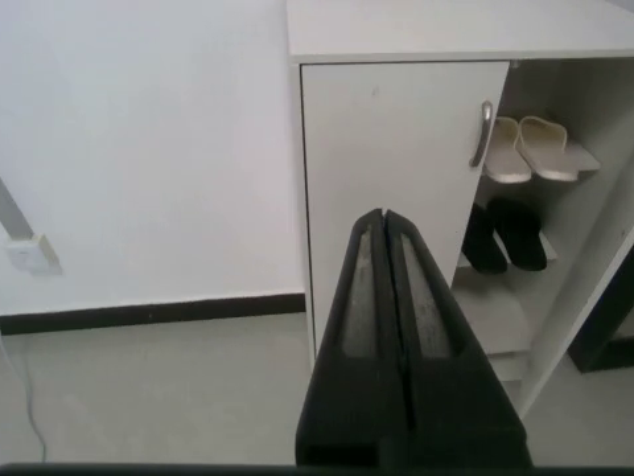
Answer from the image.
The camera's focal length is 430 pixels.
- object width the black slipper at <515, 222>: 3.6 in
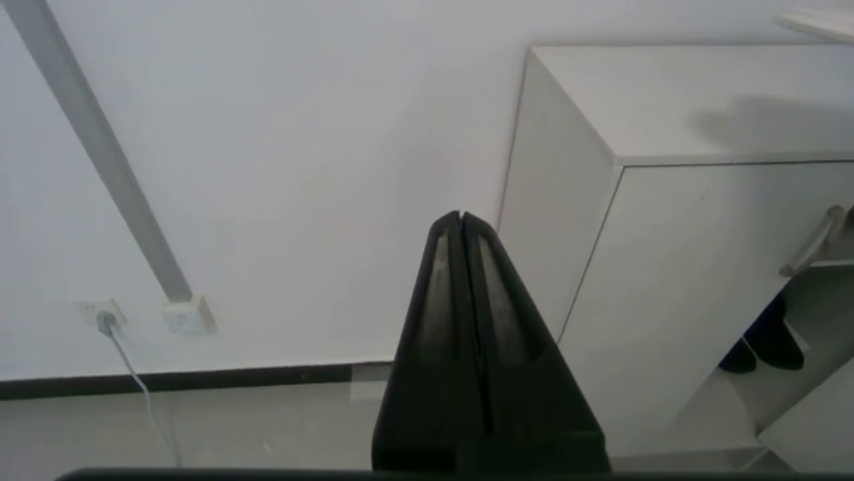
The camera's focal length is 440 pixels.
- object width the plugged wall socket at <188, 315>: 3.4 in
